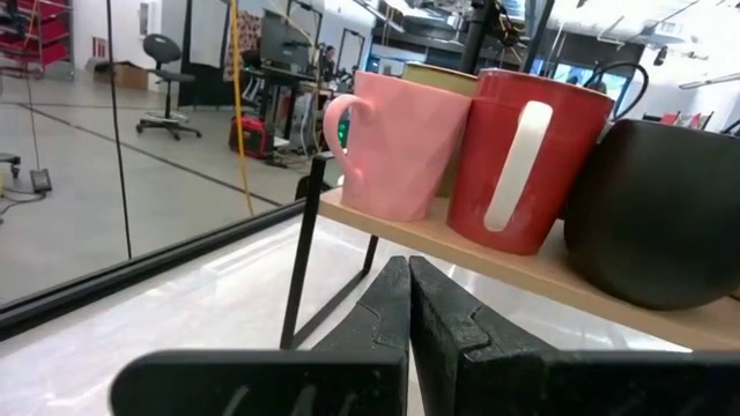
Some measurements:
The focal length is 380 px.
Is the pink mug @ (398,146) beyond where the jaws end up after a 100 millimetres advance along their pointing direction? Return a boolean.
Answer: True
